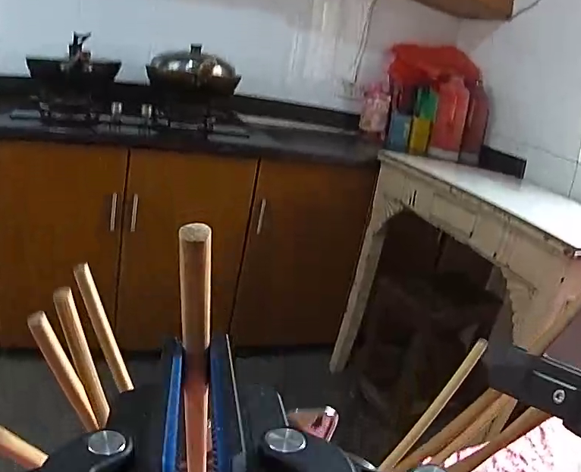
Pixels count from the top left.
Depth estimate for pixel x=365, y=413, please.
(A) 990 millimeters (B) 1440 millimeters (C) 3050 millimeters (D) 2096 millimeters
(B) 1440 millimeters
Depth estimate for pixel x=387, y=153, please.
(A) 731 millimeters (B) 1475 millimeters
(B) 1475 millimeters
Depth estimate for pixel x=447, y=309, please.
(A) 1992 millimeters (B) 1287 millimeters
(B) 1287 millimeters
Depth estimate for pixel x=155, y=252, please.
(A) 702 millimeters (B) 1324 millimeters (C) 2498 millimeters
(B) 1324 millimeters
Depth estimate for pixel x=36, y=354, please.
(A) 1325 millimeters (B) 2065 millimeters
(A) 1325 millimeters
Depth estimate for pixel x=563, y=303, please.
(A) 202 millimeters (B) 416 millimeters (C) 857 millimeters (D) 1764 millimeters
(C) 857 millimeters
